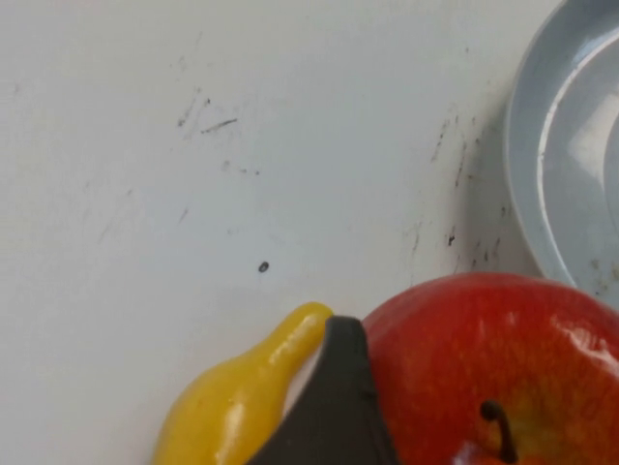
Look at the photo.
**Would you say the surface at 524,252 sits under 31 cm away from the camera?**
Yes.

**Is the camera more than 8 cm away from the surface at 250,338?**
Yes.

**Is the surface at 356,436 less than 5 cm from the camera?**
No.

**Camera-to-surface at 298,156 range?**
~22.0 cm.

